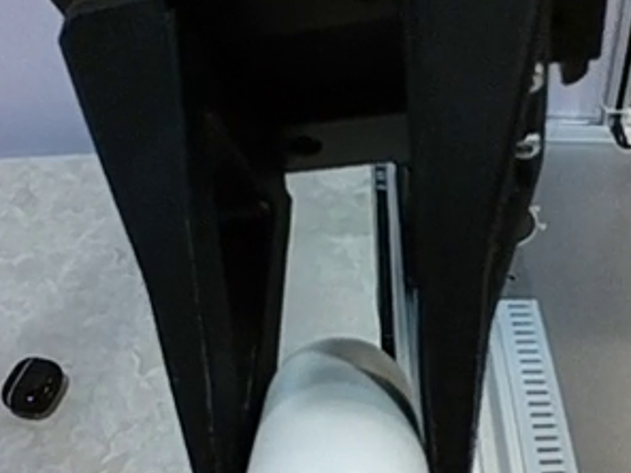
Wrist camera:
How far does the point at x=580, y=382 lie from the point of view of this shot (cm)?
I'd say 55.0 cm.

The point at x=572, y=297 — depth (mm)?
629 mm, roughly.

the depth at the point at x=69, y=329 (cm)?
About 62.9 cm.

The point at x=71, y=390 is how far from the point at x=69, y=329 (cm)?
That's roughly 7.6 cm.

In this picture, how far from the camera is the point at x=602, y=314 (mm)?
Somewhere near 610 mm.

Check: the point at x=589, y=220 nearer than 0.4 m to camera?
no

